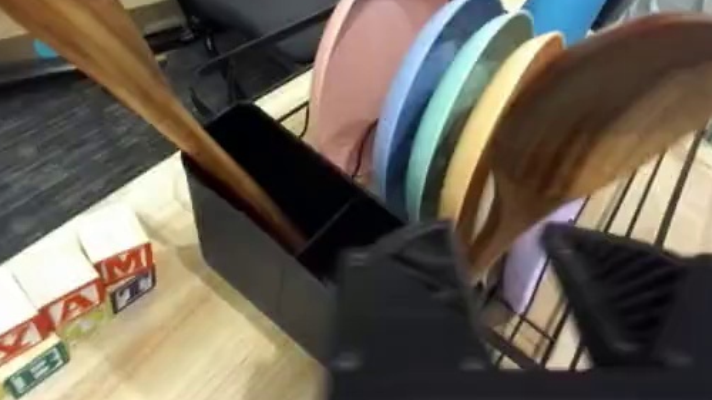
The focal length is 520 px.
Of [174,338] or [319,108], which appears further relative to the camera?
[319,108]

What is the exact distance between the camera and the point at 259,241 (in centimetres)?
24.0

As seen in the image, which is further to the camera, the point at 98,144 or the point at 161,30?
the point at 161,30

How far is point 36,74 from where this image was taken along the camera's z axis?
1497 mm

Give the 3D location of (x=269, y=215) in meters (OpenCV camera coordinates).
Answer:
(-0.044, 0.008, 0.272)

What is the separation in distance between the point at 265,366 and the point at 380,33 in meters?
0.24

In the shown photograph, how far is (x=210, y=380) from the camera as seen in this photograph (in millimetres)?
310

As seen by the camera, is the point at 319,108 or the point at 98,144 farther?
the point at 98,144

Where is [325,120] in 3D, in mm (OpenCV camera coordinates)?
(-21, -57, 367)

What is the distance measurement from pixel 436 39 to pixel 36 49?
1.61m

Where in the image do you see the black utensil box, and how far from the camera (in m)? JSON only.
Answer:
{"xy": [247, 255], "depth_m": 0.264}

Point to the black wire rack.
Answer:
[671, 195]

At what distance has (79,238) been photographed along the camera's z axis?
0.28 metres

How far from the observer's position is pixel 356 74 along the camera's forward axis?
37.8 cm

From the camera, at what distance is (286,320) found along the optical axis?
0.29m

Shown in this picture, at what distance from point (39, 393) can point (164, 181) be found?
15.4cm

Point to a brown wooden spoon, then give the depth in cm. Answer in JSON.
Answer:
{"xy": [630, 94], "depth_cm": 26.9}

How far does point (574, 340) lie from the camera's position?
0.39 m

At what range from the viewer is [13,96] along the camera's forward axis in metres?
1.53

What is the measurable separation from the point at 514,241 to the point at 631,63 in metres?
0.11
